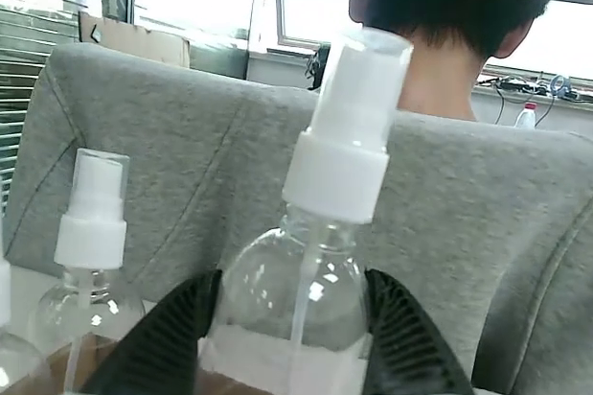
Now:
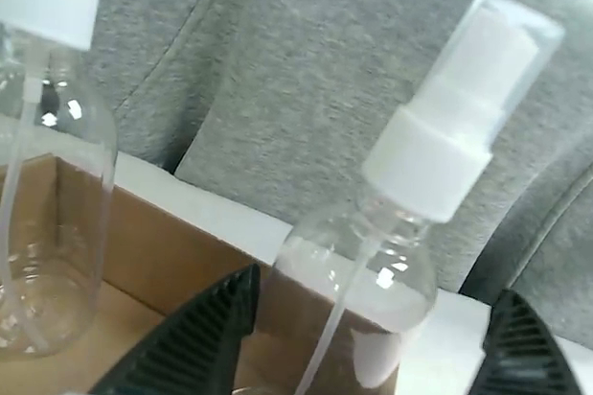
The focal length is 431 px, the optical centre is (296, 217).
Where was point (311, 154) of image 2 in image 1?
hidden
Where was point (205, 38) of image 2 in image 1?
[211, 203]
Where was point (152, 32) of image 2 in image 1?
[169, 204]
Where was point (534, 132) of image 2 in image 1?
[487, 241]
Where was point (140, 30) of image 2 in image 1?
[159, 204]
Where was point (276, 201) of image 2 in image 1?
hidden
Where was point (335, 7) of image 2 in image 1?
hidden
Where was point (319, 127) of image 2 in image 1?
hidden
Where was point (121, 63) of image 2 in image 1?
[146, 231]
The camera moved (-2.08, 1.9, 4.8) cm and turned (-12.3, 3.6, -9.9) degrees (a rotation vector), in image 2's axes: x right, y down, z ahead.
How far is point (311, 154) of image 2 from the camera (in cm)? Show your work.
Match in image 1: hidden, so can't triangulate
Depth ≈ 28.0 cm
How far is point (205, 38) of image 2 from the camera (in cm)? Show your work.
Match in image 1: (211, 203)
Lens distortion: small
With the camera's turn undone = (211, 203) rotated by (12.3, -3.6, 9.9) degrees = (191, 90)
Shift in y = 90 - 38 = 52 px
Pixels from centre = 90 - 217 = -127 px
Depth = (focal length · move down - pixels from centre · move ahead) / shift = (431 · 1.9 - (-127) · 4.8) / 52 = (818.9 - (-609.6)) / 52 = 1428.5 / 52 = 27.5 cm
